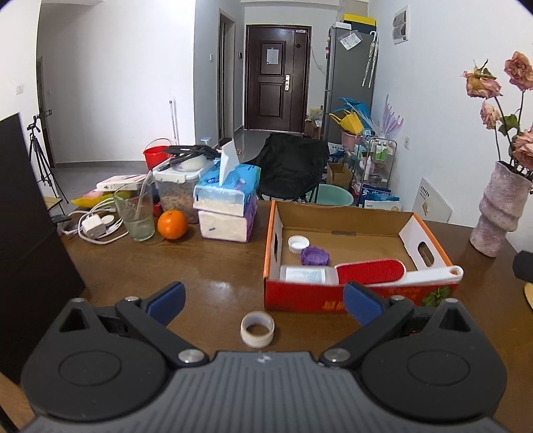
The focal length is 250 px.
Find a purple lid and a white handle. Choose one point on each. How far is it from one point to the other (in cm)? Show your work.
Purple lid: pixel (313, 256), depth: about 44.0 cm
White handle: pixel (452, 274), depth: about 31.0 cm
Gap in the image plane: about 21.4 cm
Depth gap = 44.0 - 31.0 = 13.0 cm
Distance = sqrt(gap in the image plane^2 + depth gap^2) = sqrt(21.4^2 + 13.0^2) = 25.0 cm
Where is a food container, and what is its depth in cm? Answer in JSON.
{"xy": [175, 182], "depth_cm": 49.8}
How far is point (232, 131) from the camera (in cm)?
390.4
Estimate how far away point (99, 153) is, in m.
2.86
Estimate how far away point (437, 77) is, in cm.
106.7
